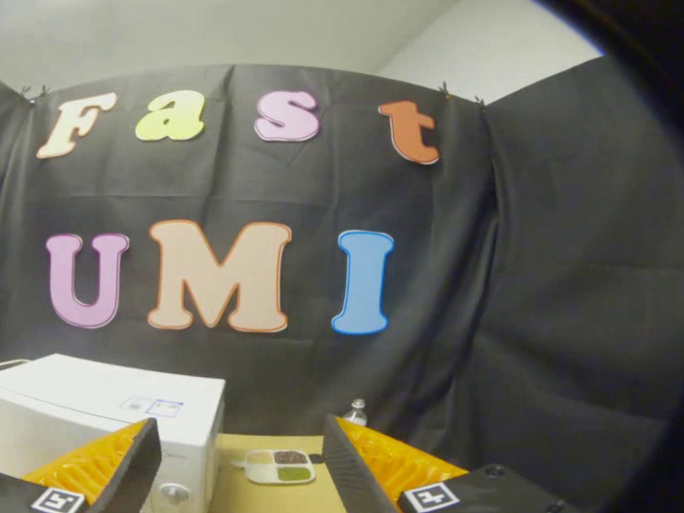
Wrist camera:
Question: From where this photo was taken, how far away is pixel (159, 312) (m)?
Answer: I'd estimate 0.675 metres.

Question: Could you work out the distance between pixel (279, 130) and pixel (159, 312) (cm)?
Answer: It's about 68.2 centimetres.

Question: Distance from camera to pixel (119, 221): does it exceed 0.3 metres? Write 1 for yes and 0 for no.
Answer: 1

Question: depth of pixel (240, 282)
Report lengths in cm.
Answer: Around 75.4 centimetres.

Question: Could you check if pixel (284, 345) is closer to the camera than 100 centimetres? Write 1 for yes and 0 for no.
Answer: 1

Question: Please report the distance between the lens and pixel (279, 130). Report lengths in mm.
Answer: Depth: 853 millimetres.

